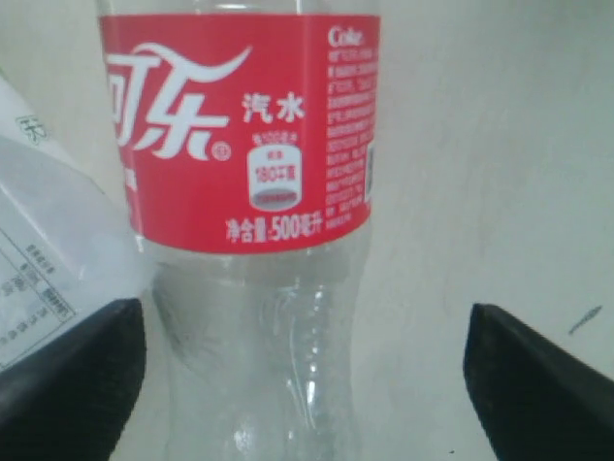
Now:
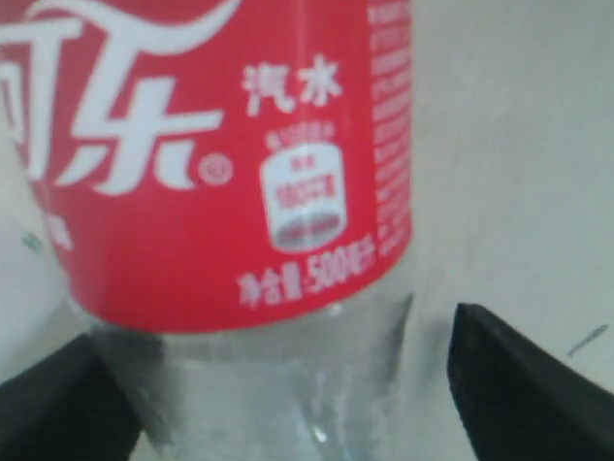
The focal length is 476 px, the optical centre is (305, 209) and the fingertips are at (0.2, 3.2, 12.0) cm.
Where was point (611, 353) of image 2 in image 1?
[607, 332]
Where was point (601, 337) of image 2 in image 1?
[598, 316]
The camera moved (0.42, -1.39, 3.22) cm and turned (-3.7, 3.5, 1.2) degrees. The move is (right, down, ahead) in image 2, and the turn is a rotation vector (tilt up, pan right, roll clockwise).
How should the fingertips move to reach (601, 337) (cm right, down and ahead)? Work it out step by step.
In image 1: (598, 316)
Lens distortion: small
Corrected for the turn = (598, 316) rotated by (3.7, -3.5, -1.2) degrees = (558, 275)
Disparity in y = 275 - 337 = -62 px
Pixels from centre = 275 - 209 = 66 px
Depth = (focal length * move down - pixels from centre * move ahead) / disparity = (476 * (-1.39) - 66 * 3.22) / (-62) = (-661.64 - 212.52) / (-62) = -874.16 / (-62) = 14.1 cm
Right of the camera = (x - centre x) * depth / focal length = (601 - 305) * 14.1 / 476 = 8.8 cm
Down from the camera = (y - centre y) * depth / focal length = (337 - 209) * 14.1 / 476 = 3.8 cm
Offset = (right, down, depth) - fingertips = (8.8, 3.8, 14.1) - (0.2, 3.2, 12.0) = (8.6, 0.6, 2.1) cm
Between the fingers? no
